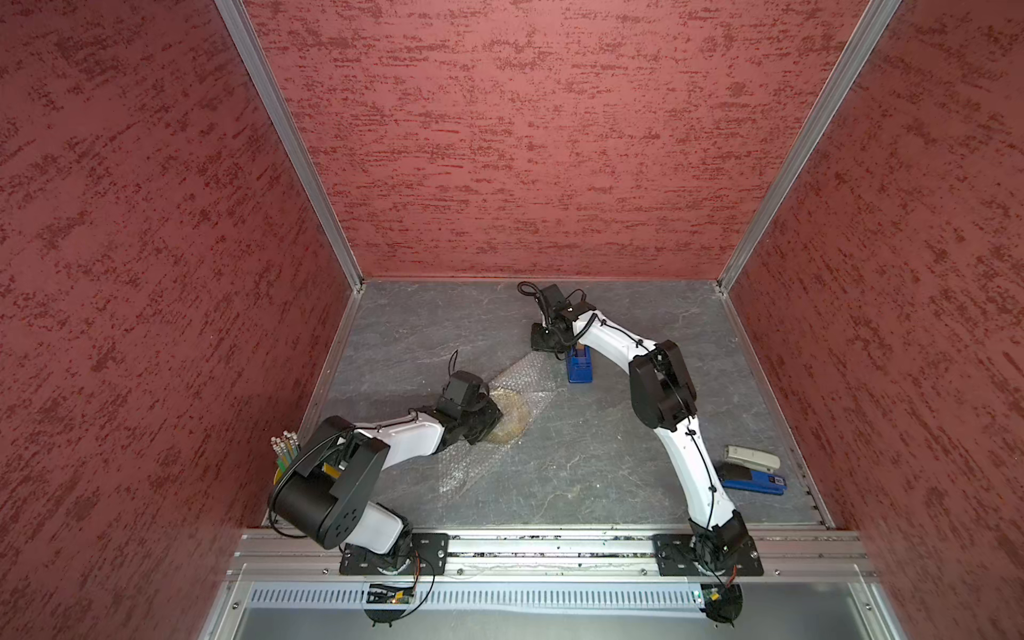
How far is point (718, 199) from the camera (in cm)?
104.2
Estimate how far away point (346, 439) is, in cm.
50.3
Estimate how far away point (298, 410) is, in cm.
97.9
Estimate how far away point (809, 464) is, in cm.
91.7
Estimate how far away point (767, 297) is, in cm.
107.0
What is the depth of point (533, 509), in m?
0.81
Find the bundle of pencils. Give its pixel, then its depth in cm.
(285, 446), 71.5 cm
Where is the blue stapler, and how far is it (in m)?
(760, 482), 0.819 m
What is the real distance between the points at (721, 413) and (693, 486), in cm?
36.5
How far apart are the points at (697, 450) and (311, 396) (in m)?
0.94
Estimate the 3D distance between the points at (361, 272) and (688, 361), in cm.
103.3
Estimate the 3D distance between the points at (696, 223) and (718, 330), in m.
0.32
